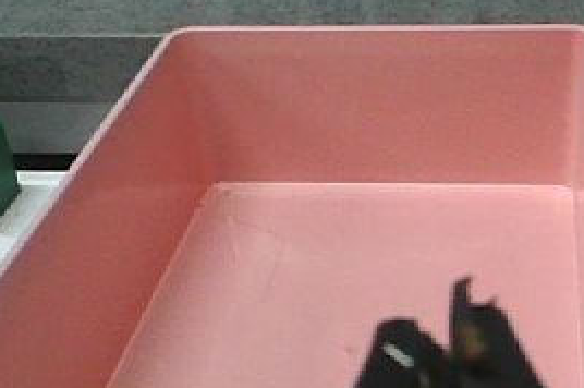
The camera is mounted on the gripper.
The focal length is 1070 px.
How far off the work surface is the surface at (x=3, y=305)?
Its height is 3.6 inches.
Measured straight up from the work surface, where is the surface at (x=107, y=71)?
It's 2.8 inches up.
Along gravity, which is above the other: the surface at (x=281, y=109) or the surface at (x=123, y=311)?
The surface at (x=281, y=109) is higher.
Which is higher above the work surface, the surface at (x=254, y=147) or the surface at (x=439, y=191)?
It's the surface at (x=254, y=147).
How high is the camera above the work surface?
The camera is at 13.9 inches.
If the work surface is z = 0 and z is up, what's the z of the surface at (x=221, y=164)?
It's 0.6 inches up.
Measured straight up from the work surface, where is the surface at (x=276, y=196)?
Its height is 0.0 inches.
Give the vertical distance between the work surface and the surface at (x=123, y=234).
It's 2.0 inches up.
